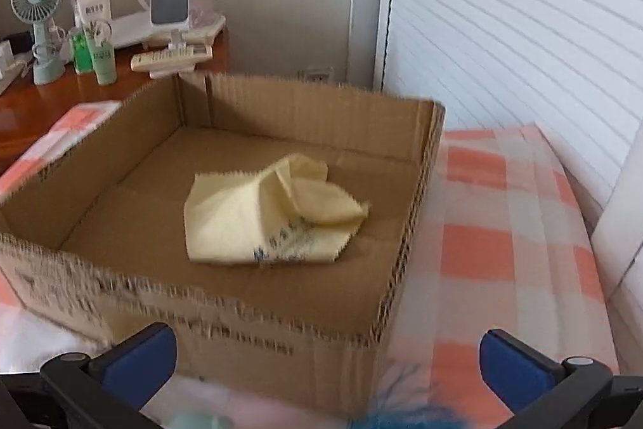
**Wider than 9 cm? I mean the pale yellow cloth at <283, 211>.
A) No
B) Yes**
A

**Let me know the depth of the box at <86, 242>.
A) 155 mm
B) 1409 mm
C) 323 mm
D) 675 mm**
C

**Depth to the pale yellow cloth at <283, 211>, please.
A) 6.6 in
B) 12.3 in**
B

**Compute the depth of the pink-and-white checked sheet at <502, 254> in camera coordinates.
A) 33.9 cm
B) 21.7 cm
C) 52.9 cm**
A

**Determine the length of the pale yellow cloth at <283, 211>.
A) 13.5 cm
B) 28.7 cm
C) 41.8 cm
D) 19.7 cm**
A

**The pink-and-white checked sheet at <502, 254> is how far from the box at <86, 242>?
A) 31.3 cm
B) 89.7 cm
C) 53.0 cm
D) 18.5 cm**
A

